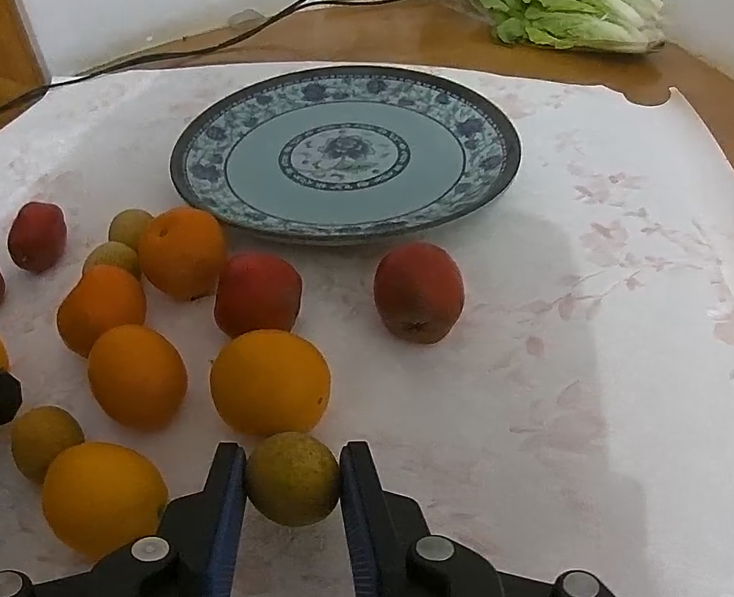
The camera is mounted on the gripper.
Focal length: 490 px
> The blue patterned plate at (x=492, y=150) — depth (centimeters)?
23.5 cm
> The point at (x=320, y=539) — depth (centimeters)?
12.4 cm
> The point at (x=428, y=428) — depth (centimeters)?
14.8 cm
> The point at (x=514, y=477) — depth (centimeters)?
13.6 cm
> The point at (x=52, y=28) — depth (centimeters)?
39.0 cm
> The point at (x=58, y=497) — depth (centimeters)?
10.1 cm
